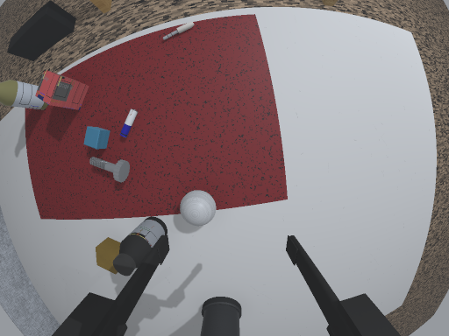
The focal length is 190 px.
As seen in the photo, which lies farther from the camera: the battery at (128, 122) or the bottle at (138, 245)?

The battery, it's more distant.

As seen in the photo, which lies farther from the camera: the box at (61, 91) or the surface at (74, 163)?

The surface at (74, 163), it's more distant.

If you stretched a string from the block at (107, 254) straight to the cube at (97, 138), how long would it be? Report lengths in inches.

I get 8.6 in.

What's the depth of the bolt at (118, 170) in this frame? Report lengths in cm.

Maybe 28.1 cm.

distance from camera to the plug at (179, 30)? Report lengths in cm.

Close to 27.1 cm.

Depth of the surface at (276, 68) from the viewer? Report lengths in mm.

Looks like 287 mm.

